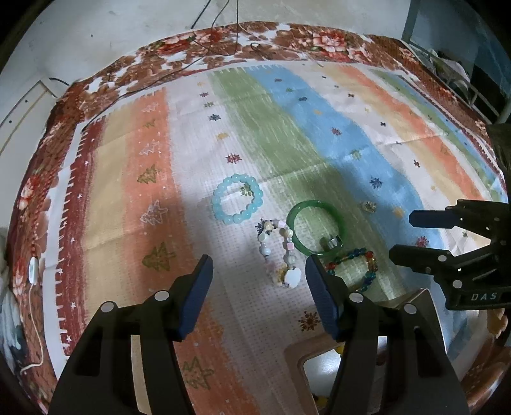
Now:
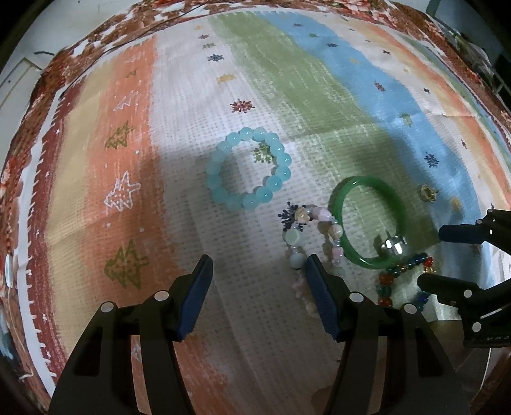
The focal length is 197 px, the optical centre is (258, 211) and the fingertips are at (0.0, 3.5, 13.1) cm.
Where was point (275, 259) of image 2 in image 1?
[253, 251]
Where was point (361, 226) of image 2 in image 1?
[309, 232]
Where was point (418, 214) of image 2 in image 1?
[358, 222]
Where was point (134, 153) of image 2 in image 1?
[162, 188]
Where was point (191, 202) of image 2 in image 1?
[203, 220]
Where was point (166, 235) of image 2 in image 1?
[187, 238]
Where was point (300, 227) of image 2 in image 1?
[268, 232]
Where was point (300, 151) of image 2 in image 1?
[269, 187]
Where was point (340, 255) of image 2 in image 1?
[292, 248]
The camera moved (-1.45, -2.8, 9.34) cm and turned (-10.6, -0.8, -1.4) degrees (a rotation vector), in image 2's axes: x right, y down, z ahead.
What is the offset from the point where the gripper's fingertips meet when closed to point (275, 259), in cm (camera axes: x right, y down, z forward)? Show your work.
Same point in image 1: (253, 251)
Lens distortion: small
With the camera's turn undone = (253, 251) rotated by (10.6, 0.8, 1.4) degrees = (255, 214)
Parallax in y = 214 − 259 = -45 px
Pixels from centre = 214 − 211 = 3 px
Depth = (focal length × move down − pixels from centre × move ahead) / parallax = (197 × (-2.8) − 3 × 9.34) / (-45) = (-551.6 − 28.02) / (-45) = -579.62 / (-45) = 12.9 cm
Right of the camera ≈ 1.1 cm
Down from the camera ≈ 3.3 cm
From the fingertips = (right, down, depth) − fingertips = (1.1, 3.3, 12.9) − (0.0, 3.5, 13.1) = (1.1, -0.2, -0.2) cm
Is that point where the fingertips would close? yes
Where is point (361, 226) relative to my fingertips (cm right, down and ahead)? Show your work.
Same point in image 1: (309, 232)
Lens distortion: too large to triangulate
Depth ≈ 13.6 cm
Right of the camera ≈ 7.9 cm
Down from the camera ≈ 1.2 cm
From the fingertips = (right, down, depth) − fingertips = (7.9, 1.2, 13.6) − (0.0, 3.5, 13.1) = (7.9, -2.3, 0.5) cm
Is that point where the fingertips would close? no
